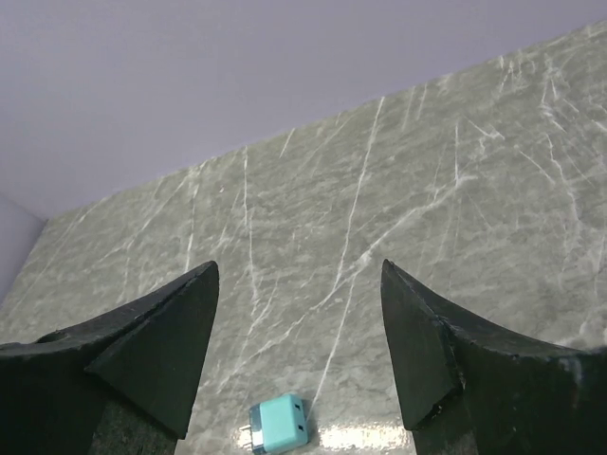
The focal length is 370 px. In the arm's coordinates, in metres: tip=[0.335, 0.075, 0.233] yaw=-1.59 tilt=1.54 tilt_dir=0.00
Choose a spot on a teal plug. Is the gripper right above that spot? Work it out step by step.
Teal plug: pixel (277, 426)
Where the gripper would land: (427, 398)
Offset right in the picture ~ -0.126 m
Offset up in the picture ~ -0.016 m
Picture right, in the arm's axes = (cos(yaw), sin(yaw)) = (cos(-1.59), sin(-1.59)) = (-0.019, -1.000)
Picture up, in the arm's axes = (-sin(yaw), cos(yaw)) = (1.000, -0.019)
Move = offset right * picture right + offset up * picture up = -0.126 * (-0.019, -1.000) + (-0.016) * (1.000, -0.019) = (-0.014, 0.126) m
Goal = tip + move = (0.335, 0.075) + (-0.014, 0.126) = (0.321, 0.201) m
Length of the move = sqrt((-0.014)**2 + 0.126**2) = 0.127 m
Lined up (within 0.02 m)? 0.127 >= 0.02, so no
